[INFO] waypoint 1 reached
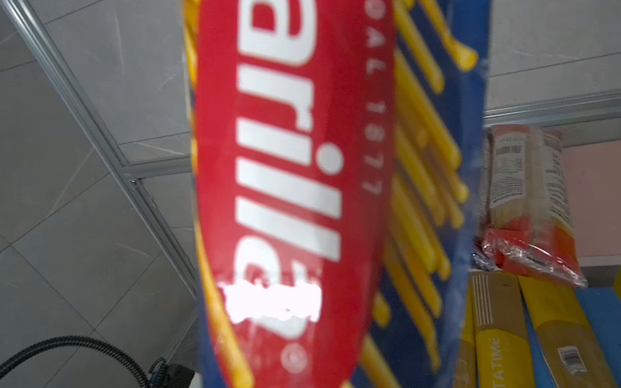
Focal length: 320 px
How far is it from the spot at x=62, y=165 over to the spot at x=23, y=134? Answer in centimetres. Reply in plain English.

They're about 8.4 cm apart.

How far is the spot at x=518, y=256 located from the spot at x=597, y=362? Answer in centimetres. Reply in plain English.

About 29.8 cm.

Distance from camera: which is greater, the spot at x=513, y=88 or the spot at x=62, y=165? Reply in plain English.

That would be the spot at x=62, y=165.

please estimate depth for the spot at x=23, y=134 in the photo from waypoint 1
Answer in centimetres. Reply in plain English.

It's about 71.6 cm away.

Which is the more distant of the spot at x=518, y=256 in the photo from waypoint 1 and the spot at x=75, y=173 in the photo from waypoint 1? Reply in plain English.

The spot at x=75, y=173 in the photo from waypoint 1, by depth.

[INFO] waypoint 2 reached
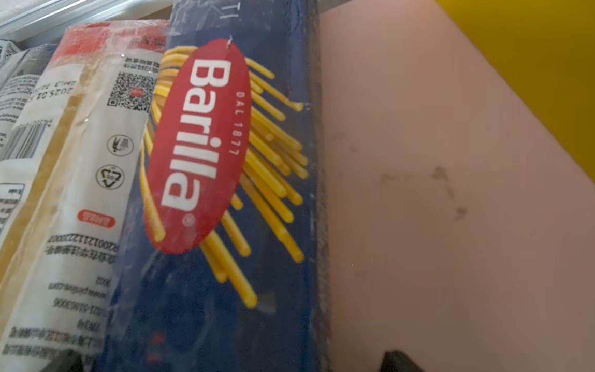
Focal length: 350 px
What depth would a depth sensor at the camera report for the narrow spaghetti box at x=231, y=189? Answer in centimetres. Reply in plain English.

Around 9.2 cm.

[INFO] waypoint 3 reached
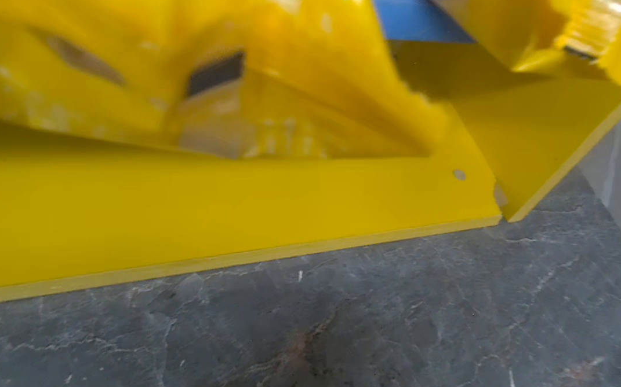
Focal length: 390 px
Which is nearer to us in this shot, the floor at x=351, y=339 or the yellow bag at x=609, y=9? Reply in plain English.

I'd say the yellow bag.

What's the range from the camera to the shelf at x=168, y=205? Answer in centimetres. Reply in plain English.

The shelf at x=168, y=205 sits about 22.1 cm away.

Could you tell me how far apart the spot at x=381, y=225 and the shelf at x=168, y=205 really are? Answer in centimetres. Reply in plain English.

They're about 12.3 cm apart.

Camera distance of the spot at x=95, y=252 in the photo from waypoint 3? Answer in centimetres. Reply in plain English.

Around 20.0 cm.

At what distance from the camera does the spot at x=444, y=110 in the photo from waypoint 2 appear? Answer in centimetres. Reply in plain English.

Around 15.0 cm.

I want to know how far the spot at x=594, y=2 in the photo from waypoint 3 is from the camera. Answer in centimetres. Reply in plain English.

10.0 cm.

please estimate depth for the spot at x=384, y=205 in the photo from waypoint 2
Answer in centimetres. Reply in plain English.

Approximately 13.5 cm.

